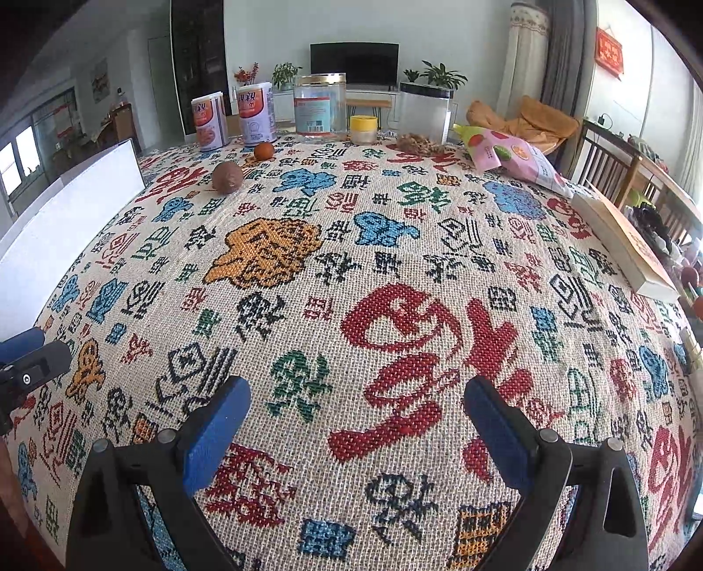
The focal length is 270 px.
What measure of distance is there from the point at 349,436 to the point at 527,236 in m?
0.25

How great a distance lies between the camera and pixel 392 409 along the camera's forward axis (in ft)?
0.42

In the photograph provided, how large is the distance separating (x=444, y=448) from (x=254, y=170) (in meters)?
0.37

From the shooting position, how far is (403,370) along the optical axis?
141 millimetres

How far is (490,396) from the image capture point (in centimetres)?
8.9

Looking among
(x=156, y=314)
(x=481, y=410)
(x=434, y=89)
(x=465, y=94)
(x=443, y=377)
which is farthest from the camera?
(x=465, y=94)

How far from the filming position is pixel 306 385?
0.14m

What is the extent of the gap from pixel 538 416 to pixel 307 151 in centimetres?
42.2

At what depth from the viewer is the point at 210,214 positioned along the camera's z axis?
0.805 feet

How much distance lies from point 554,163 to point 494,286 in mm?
2378

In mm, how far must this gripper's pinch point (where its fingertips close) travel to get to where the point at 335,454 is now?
40

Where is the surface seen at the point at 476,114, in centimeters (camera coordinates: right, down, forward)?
(80.9, -125.4, 135.5)

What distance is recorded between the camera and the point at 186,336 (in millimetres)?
150

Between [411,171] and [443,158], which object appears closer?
[411,171]

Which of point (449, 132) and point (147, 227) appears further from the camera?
point (449, 132)

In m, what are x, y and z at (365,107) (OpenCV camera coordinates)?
(0.088, -1.789, 2.022)

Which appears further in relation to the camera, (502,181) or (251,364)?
(502,181)

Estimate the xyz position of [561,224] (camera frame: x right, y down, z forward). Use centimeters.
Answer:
(26.1, -9.9, 25.9)

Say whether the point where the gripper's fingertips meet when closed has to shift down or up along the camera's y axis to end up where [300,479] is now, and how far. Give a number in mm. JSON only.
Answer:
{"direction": "down", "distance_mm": 45}

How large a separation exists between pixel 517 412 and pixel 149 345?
8.25 inches

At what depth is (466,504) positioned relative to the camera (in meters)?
0.09

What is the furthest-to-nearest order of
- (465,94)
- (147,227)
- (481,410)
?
(465,94) > (147,227) > (481,410)

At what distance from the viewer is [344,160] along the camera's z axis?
0.34 metres

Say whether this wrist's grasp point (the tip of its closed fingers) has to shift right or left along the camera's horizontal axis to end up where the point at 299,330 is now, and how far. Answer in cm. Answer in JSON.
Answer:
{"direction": "left", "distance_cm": 3.4}

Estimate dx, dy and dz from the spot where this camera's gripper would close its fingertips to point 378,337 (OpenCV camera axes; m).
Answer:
(0.012, -0.016, 0.026)

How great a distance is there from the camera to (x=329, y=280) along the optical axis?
0.602ft

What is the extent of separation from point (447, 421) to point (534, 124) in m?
2.32
